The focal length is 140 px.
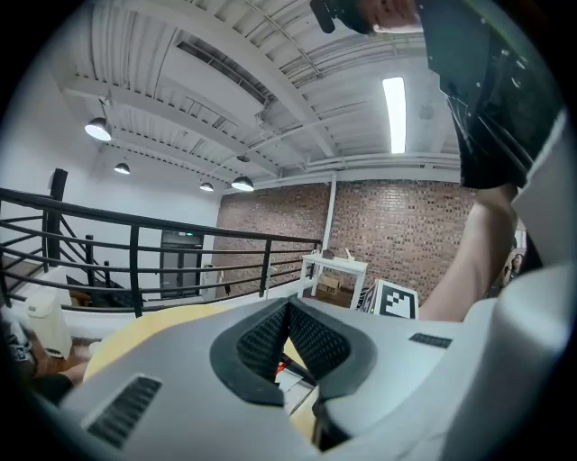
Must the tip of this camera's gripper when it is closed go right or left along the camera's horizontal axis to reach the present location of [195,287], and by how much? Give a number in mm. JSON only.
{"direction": "left", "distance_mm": 1242}

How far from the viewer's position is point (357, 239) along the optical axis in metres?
3.755

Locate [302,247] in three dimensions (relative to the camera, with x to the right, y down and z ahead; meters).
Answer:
(0.431, 0.679, 4.930)

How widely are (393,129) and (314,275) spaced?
4068 mm

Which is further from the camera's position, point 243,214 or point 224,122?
point 243,214

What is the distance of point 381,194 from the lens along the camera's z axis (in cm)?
344.5

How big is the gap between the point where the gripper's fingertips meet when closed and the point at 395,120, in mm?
2750

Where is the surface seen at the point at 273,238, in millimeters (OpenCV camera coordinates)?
(-322, 181, 2559)

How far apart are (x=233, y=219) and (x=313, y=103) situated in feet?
22.458

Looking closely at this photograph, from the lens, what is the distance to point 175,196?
634.4 cm

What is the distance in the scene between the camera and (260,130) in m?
3.374

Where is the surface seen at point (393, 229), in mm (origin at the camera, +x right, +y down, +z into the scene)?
(2796, 15, 3209)

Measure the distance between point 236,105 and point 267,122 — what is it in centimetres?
105.9

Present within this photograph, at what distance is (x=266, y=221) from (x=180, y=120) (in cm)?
476.5

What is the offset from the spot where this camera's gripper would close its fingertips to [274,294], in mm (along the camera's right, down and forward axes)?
(-328, 1266, 2431)

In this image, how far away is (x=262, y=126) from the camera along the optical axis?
273.7cm

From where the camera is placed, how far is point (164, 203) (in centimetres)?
592.0

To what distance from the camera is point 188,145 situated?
4.119 m

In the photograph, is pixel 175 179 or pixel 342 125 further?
pixel 175 179

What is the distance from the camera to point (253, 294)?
96.11 inches

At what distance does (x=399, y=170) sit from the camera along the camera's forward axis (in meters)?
3.150

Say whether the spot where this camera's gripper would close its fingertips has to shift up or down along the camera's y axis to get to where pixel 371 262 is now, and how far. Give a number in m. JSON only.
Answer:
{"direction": "down", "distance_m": 0.904}

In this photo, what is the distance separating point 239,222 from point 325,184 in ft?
16.355

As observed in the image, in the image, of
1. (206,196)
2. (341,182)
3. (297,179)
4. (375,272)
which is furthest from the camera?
(206,196)

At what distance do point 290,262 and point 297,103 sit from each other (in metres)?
3.391

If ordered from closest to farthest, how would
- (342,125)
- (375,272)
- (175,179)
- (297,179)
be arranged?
1. (342,125)
2. (375,272)
3. (297,179)
4. (175,179)

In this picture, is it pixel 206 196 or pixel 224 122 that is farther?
pixel 206 196
